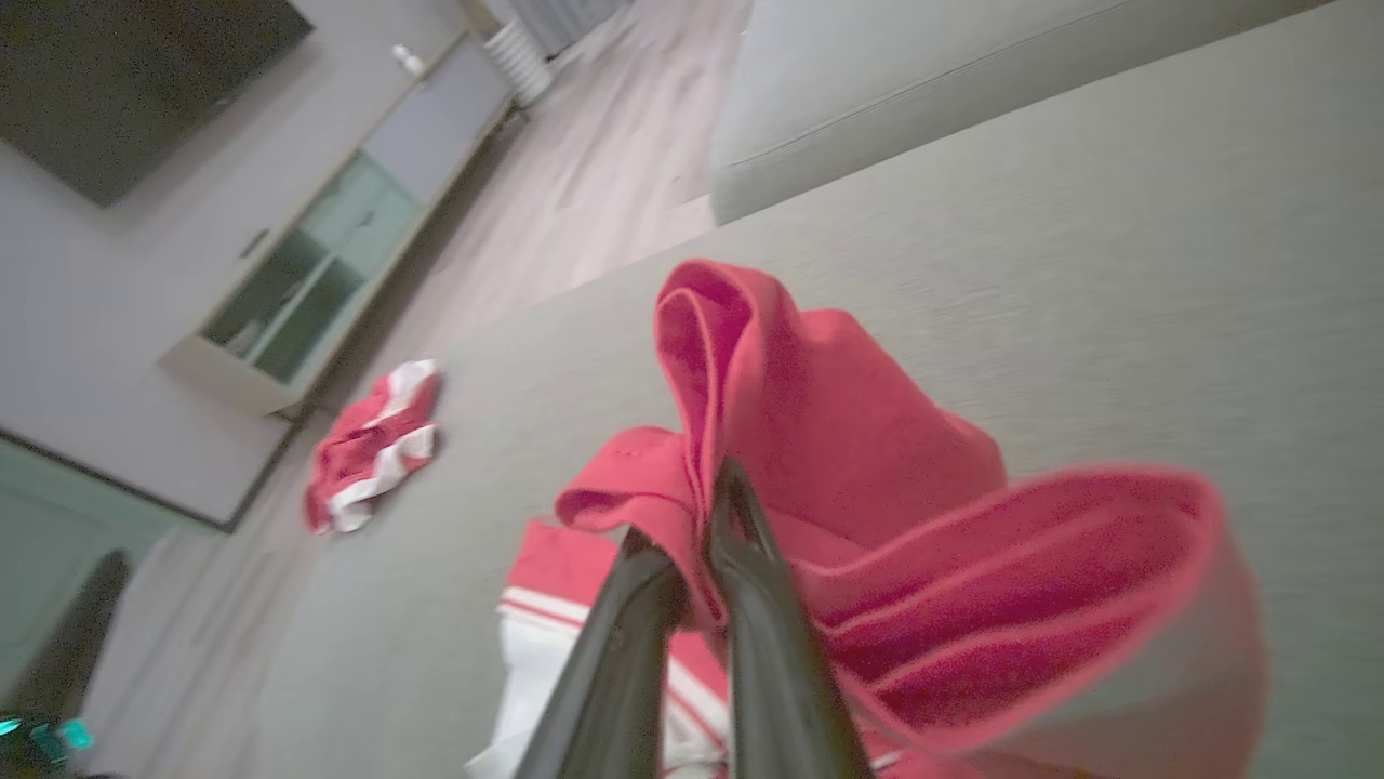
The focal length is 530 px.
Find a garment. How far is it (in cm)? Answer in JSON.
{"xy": [372, 450], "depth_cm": 53.0}
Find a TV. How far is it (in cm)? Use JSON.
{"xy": [122, 68], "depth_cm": 165.9}
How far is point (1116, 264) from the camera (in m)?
0.231
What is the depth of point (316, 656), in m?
0.451
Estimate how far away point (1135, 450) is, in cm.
19.0
